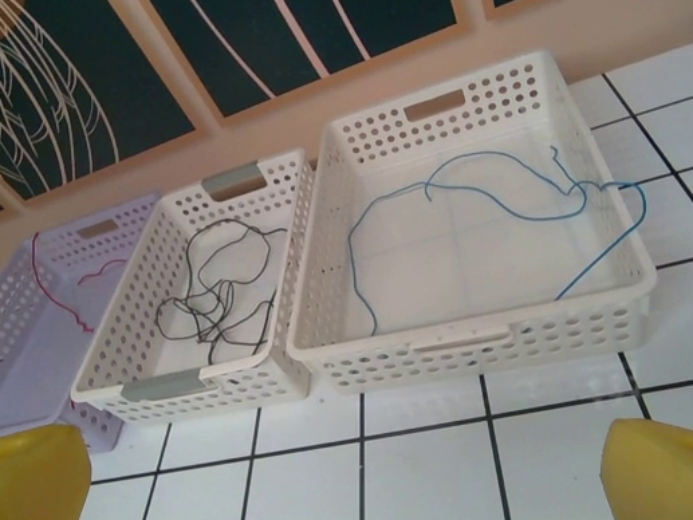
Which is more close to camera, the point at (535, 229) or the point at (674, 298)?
The point at (674, 298).
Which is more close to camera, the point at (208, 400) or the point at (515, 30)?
The point at (208, 400).
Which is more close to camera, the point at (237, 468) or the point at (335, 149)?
The point at (237, 468).
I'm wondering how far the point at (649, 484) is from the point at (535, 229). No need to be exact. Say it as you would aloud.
Forty-three centimetres.
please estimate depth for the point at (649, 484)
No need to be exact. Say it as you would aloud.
Eight centimetres.
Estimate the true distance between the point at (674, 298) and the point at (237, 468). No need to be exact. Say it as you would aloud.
Thirty-seven centimetres.
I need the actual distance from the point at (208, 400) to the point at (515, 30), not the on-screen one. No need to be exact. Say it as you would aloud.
Fifty-two centimetres.
